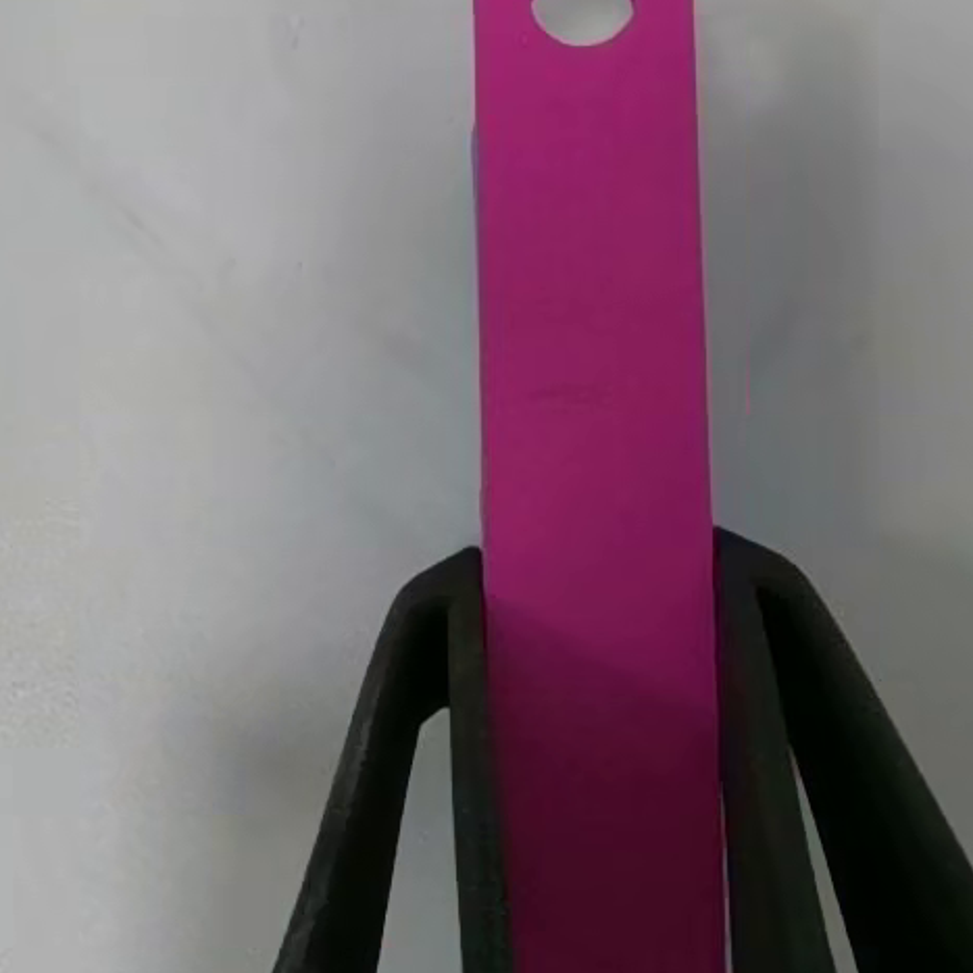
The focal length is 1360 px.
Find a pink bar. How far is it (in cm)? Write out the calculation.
Position in the image: (586, 144)
Edges: (486, 577), (711, 570)
Apparent span = sqrt((711 - 486)^2 + (577 - 570)^2) = 225 px
Actual span: about 1.9 cm
Depth = focal length * actual span / apparent span = 1360 * 1.9 / 225 = 11.5 cm
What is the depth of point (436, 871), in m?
0.14
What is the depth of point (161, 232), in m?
0.15
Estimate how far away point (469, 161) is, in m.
0.15
